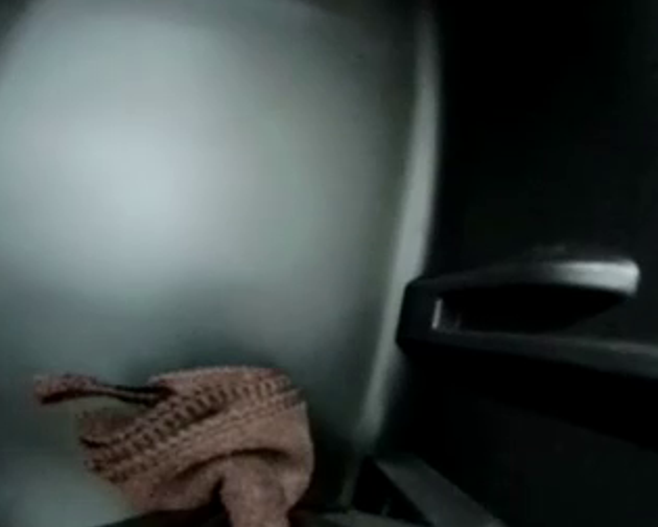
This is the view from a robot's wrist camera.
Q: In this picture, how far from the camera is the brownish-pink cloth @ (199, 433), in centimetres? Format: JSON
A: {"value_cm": 7.0}
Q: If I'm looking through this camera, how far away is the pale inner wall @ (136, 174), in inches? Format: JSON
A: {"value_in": 4.6}
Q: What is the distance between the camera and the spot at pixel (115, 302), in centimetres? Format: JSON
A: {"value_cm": 10.5}
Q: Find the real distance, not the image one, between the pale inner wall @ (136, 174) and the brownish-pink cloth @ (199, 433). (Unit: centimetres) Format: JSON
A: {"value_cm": 10.5}
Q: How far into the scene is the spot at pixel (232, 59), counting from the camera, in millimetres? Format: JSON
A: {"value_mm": 135}
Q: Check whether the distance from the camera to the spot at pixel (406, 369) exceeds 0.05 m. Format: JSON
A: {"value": true}
